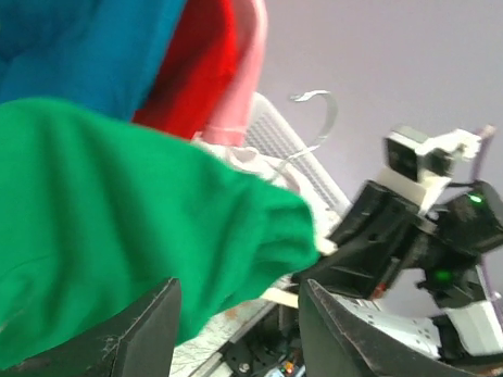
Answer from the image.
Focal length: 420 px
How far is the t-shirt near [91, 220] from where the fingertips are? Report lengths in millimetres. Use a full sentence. The t-shirt near [91, 220] is located 93 mm from the end effector's fingertips.
